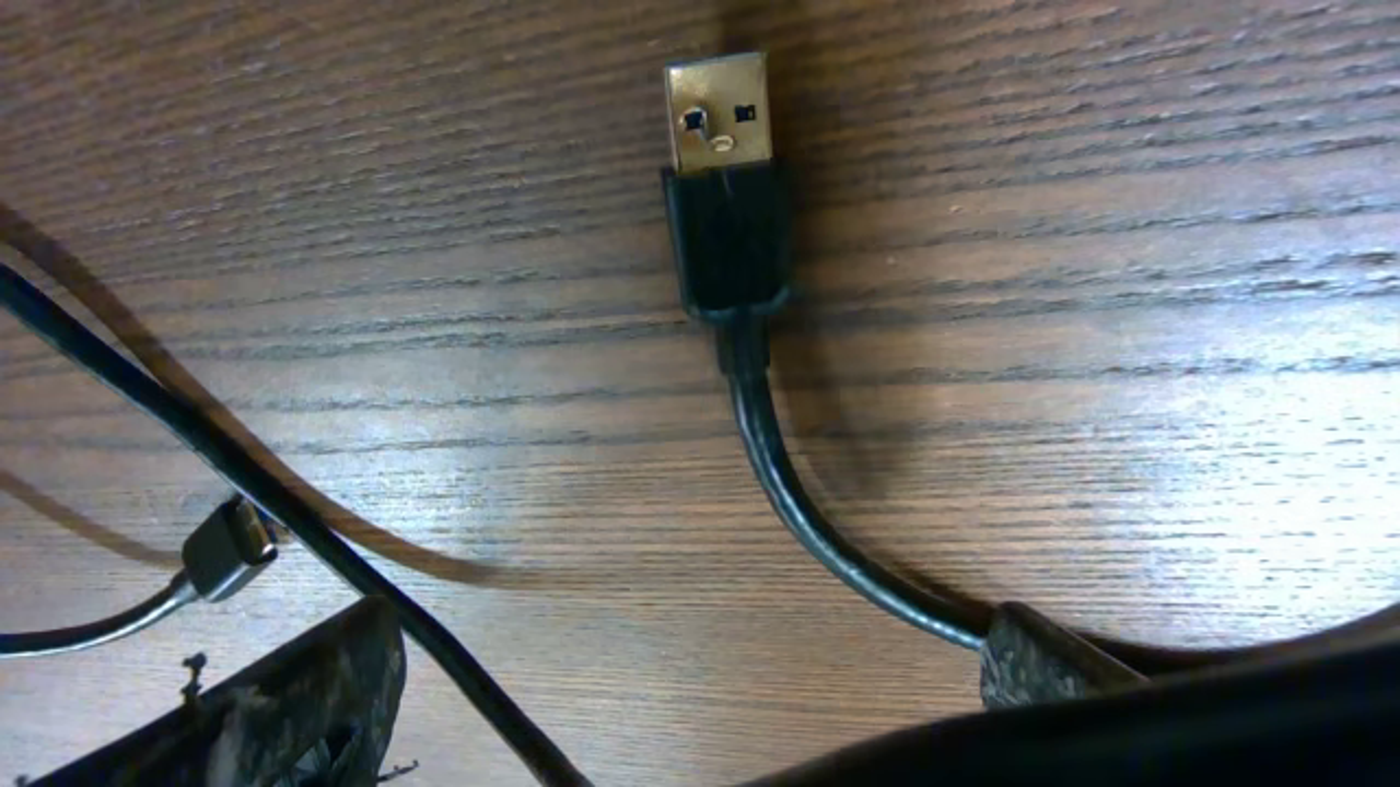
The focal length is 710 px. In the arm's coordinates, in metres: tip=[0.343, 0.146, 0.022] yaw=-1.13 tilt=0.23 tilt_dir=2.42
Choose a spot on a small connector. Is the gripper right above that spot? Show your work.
Small connector: pixel (722, 178)
Where the gripper would land: (735, 498)
Offset right in the picture ≈ -0.002 m
Offset up in the picture ≈ 0.057 m
Picture right, in the arm's axes = (cos(yaw), sin(yaw)) = (cos(-1.13), sin(-1.13)) = (0.427, -0.904)
Picture up, in the arm's axes = (-sin(yaw), cos(yaw)) = (0.904, 0.427)
Move = offset right × picture right + offset up × picture up = -0.002 × (0.427, -0.904) + 0.057 × (0.904, 0.427) = (0.051, 0.026) m
Goal = tip + move = (0.343, 0.146) + (0.051, 0.026) = (0.394, 0.172) m
Length of the move = √(0.051² + 0.026²) = 0.057 m
Lined up (within 0.02 m)? 0.057 ≥ 0.02, so no
